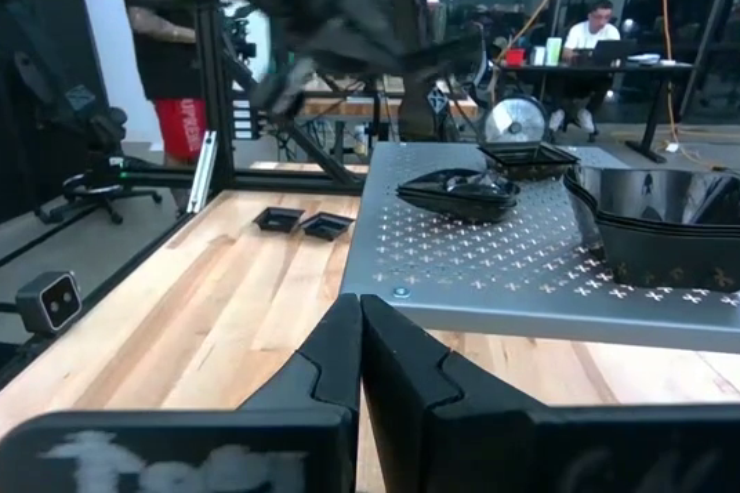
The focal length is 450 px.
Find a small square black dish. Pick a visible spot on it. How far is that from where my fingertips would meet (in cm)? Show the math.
Where the fingertips would meet: at (370, 320), depth ≈ 10.9 cm
Small square black dish: at (276, 221), depth ≈ 65.2 cm
Forward = object depth - fingertip depth = 65.2 - 10.9 = 54.3 cm
Right of the fingertips ≈ -8.3 cm
Down from the fingertips ≈ -5.0 cm
Distance = √(forward² + right² + down²) = √(54.3² + (-8.3)² + (-5.0)²) = 55.2 cm
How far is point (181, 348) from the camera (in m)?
0.41
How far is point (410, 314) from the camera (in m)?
0.20
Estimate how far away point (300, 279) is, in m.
0.52
